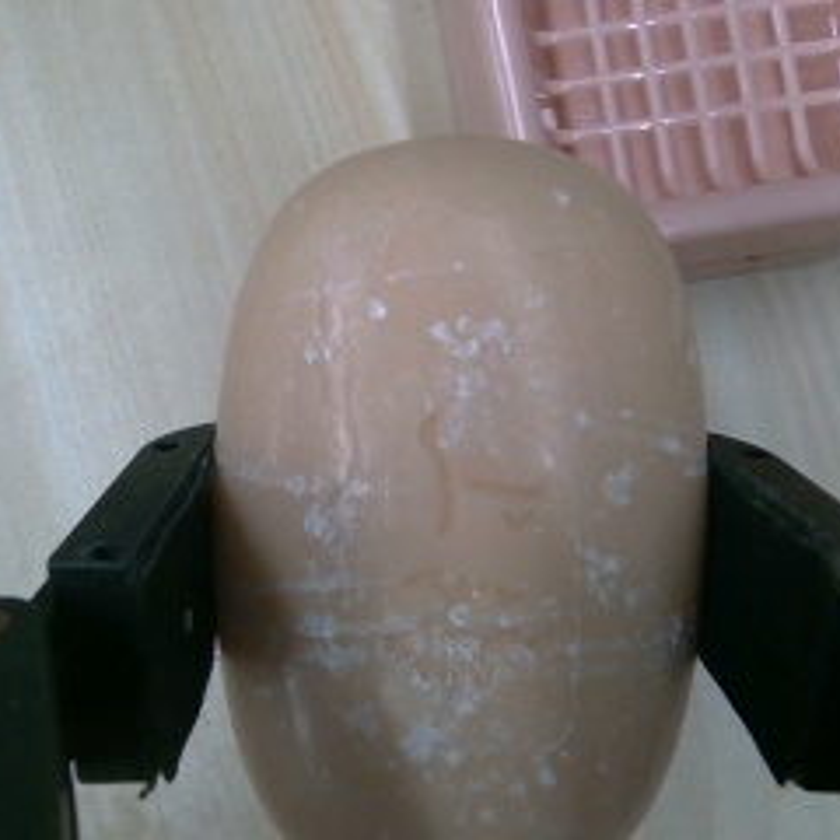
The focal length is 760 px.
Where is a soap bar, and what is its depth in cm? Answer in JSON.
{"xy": [460, 442], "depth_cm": 6.7}
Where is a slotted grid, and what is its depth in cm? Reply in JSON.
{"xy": [705, 96], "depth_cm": 13.9}
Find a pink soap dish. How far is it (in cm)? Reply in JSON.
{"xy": [785, 117], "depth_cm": 14.0}
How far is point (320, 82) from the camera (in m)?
0.158
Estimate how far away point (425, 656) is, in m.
0.069
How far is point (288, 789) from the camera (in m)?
0.076
